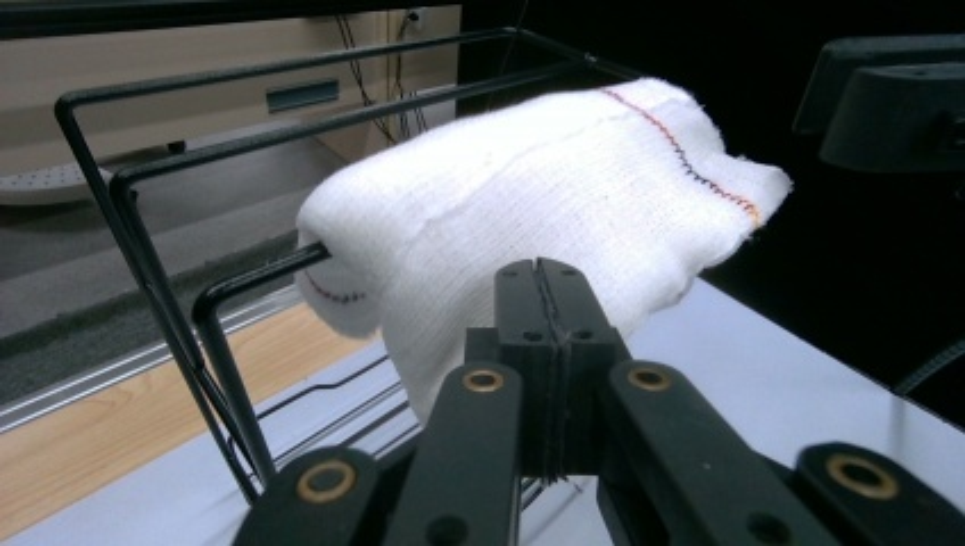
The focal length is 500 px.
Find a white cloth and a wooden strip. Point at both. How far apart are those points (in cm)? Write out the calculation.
White cloth: at (547, 171), depth: about 13.9 cm
Wooden strip: at (101, 456), depth: about 34.1 cm
Difference across the image: about 32.4 cm
Depth difference = 34.1 - 13.9 = 20.2 cm
Distance = sqrt(difference across the image^2 + depth difference^2) = sqrt(32.4^2 + 20.2^2) = 38.2 cm
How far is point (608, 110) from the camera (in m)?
0.16
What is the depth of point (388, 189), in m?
0.12
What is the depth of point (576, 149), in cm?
14.6
